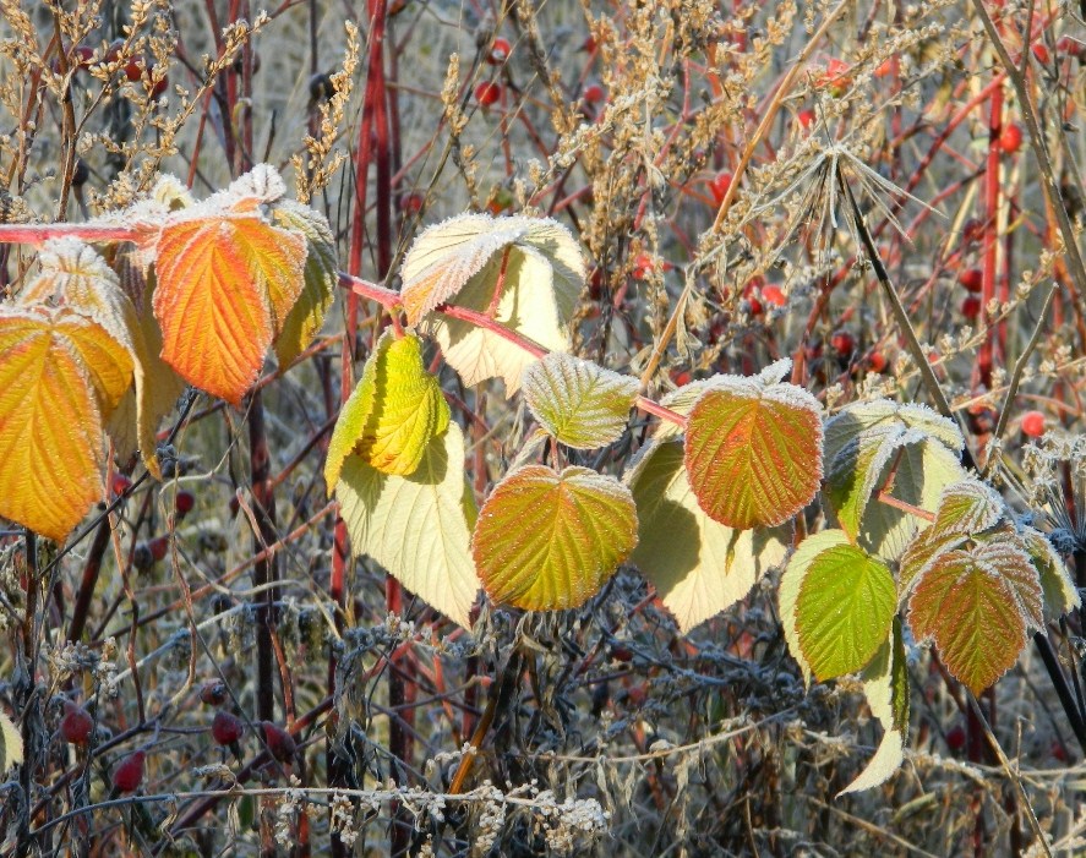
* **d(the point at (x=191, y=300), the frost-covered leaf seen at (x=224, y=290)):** 1.1 cm
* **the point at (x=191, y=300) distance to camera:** 59.2 cm
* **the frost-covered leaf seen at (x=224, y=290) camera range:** 59.3 cm
